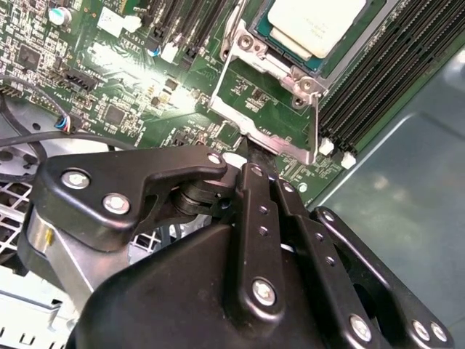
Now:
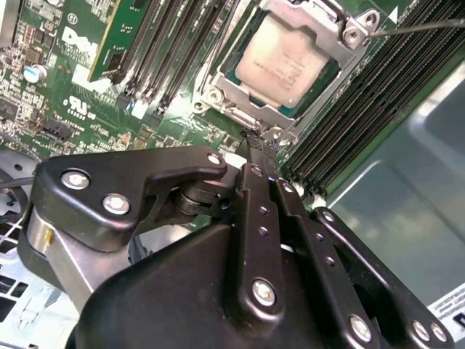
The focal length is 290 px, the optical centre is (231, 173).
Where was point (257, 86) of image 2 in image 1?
[289, 32]
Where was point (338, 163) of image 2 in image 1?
[368, 118]
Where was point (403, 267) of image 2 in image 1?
[448, 209]
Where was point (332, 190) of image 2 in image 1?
[361, 147]
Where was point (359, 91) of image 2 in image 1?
[394, 37]
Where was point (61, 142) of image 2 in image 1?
[83, 95]
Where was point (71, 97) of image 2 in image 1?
[96, 45]
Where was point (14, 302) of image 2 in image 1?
hidden
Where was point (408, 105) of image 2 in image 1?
[444, 54]
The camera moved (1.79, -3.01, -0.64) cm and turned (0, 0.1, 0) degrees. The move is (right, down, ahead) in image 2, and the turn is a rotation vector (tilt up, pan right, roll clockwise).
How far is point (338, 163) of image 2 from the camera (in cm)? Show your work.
In image 1: (368, 118)
Lens distortion: small
With the camera's turn undone = (368, 118) rotated by (0, -0.1, 0) degrees = (367, 118)
Shift in y = 118 − 163 = -45 px
Pixels from centre = 118 − 173 = -55 px
Depth = (focal length × move down − pixels from centre × move ahead) ÷ shift = (290 × (-3.01) − (-55) × (-0.64)) ÷ (-45) = (-872.9 − 35.2) ÷ (-45) = -908.1 ÷ (-45) = 20.2 cm
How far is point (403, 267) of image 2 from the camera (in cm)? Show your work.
In image 1: (448, 209)
Lens distortion: small
With the camera's turn undone = (448, 209) rotated by (0, -0.1, 0) degrees = (447, 209)
Shift in y = 209 − 267 = -58 px
Pixels from centre = 209 − 173 = 36 px
Depth = (focal length × move down − pixels from centre × move ahead) ÷ shift = (290 × (-3.01) − 36 × (-0.64)) ÷ (-58) = (-872.9 − (-23.04)) ÷ (-58) = -849.86 ÷ (-58) = 14.7 cm
